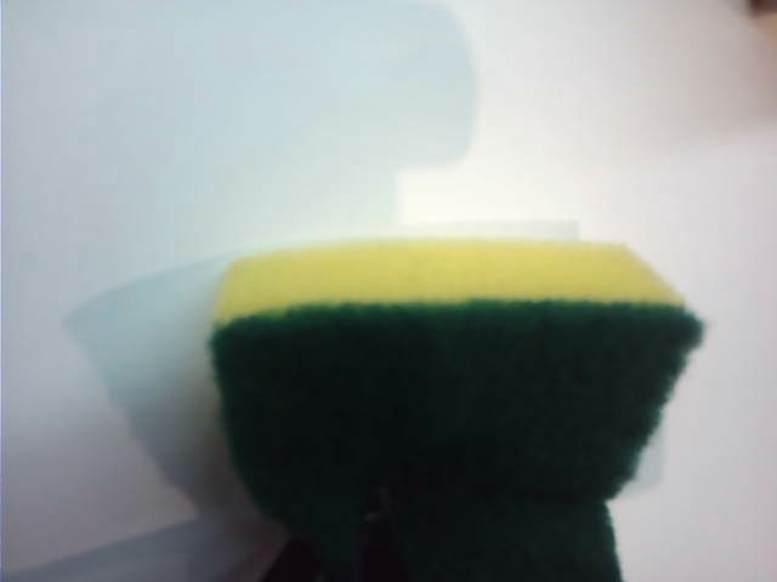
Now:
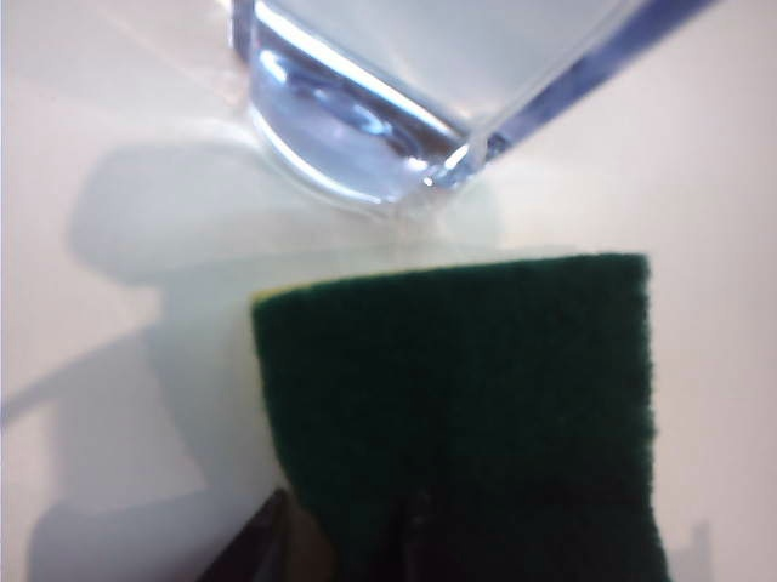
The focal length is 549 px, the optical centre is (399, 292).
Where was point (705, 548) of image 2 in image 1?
out of view
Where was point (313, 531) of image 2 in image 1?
moved
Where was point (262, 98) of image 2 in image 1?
out of view
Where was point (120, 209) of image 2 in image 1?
out of view
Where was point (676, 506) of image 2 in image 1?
out of view
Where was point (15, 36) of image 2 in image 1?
out of view
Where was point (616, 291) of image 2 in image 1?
moved
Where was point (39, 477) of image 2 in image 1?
out of view
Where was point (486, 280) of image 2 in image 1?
moved
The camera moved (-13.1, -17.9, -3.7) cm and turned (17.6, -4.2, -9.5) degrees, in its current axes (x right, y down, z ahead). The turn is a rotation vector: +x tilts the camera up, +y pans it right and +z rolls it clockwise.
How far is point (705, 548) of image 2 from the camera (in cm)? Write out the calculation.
In image 1: out of view, so can't triangulate
Estimated depth ≈ 12.8 cm
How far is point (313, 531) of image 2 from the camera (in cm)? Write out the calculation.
In image 1: it moved, so can't triangulate
Estimated depth ≈ 10.3 cm
